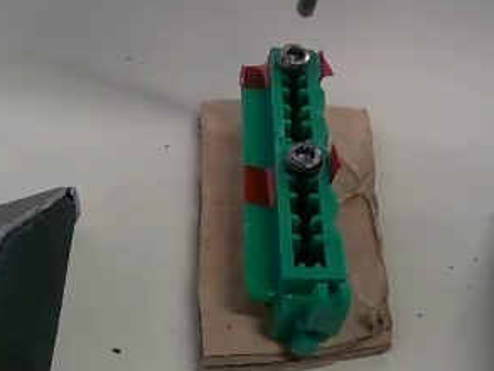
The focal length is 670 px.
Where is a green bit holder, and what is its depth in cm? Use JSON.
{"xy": [294, 252], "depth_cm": 8.7}
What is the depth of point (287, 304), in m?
0.085
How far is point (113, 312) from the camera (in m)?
0.095
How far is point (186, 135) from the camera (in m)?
0.117
